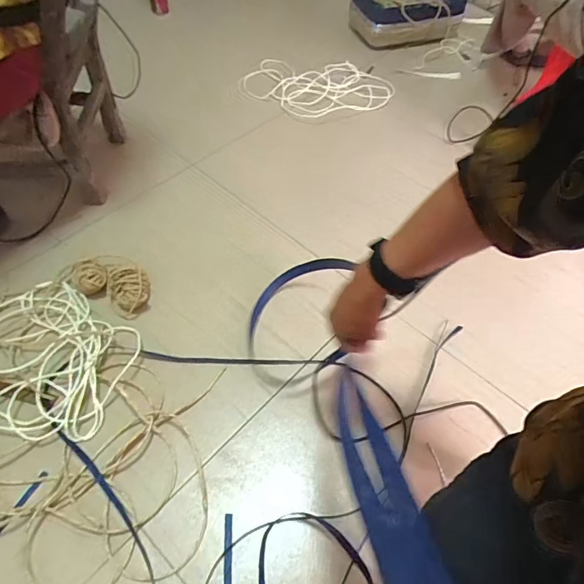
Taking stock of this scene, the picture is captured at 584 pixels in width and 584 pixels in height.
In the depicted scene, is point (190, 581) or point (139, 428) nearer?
point (190, 581)

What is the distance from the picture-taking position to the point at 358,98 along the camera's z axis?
1.400 meters

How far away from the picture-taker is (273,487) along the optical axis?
0.704 meters

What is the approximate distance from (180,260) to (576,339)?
0.859 metres

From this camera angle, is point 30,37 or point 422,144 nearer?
point 30,37

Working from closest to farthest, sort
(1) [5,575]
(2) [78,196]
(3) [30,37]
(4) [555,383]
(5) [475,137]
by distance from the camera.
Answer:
1. (1) [5,575]
2. (3) [30,37]
3. (4) [555,383]
4. (2) [78,196]
5. (5) [475,137]

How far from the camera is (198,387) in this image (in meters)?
0.800

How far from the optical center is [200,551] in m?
0.647

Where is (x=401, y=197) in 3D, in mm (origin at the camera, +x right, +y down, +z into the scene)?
(285, -244, 1109)

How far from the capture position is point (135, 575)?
620mm

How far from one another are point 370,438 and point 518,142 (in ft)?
0.959

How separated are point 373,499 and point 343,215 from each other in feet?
2.558

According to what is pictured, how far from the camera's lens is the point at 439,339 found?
88.4 centimetres

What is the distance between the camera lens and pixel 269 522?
67.0cm

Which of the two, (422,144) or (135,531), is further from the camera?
(422,144)

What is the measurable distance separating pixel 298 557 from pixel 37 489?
0.424 meters

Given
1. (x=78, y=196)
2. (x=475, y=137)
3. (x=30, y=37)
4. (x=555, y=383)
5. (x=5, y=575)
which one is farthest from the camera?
(x=475, y=137)

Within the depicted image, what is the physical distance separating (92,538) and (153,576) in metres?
0.108

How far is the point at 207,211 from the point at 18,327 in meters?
0.465

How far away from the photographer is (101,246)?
3.060 ft

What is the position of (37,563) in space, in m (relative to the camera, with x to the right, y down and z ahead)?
(-0.367, 0.392, 0.618)

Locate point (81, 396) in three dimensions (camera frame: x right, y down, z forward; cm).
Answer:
(-36.8, 18.4, 75.0)

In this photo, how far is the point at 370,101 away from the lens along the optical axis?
1.396m
